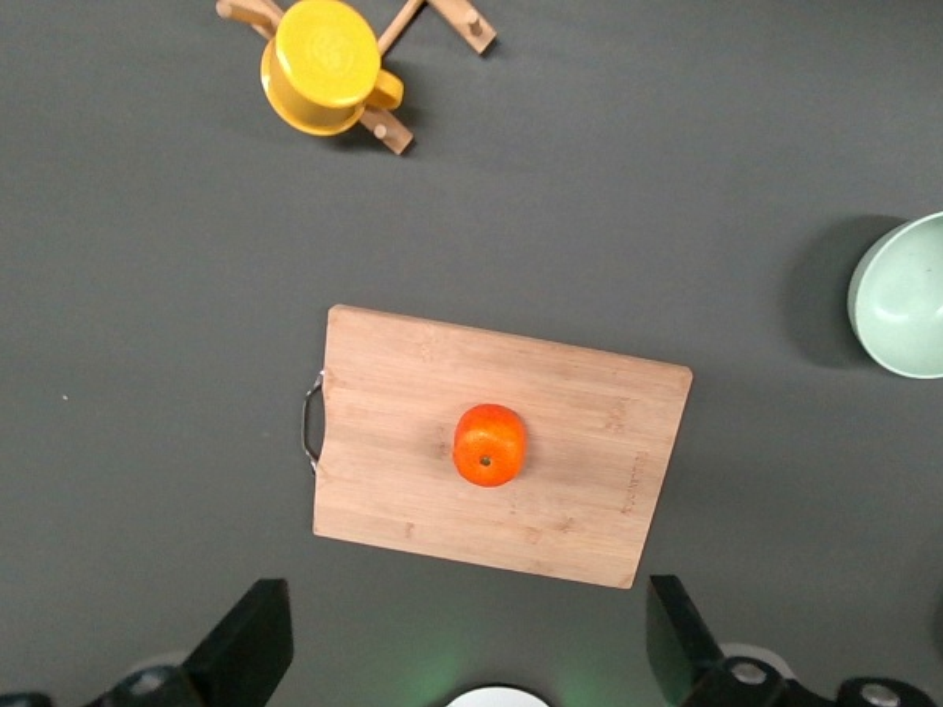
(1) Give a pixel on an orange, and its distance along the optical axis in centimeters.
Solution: <491, 444>, 51.0 centimetres
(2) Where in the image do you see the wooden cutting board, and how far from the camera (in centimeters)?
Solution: <395, 474>, 59.2 centimetres
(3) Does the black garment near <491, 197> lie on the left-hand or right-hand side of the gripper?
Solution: can't see any black garment
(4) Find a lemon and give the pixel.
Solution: not in view
